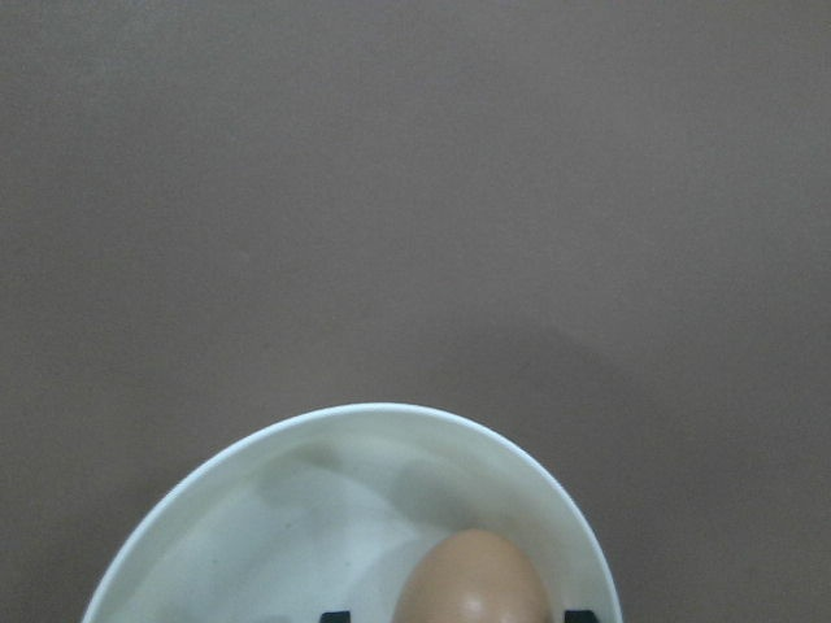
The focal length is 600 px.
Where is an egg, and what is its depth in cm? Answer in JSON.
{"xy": [471, 579], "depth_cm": 14.5}
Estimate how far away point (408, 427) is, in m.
0.154
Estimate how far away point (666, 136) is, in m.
0.217
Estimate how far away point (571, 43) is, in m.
0.212
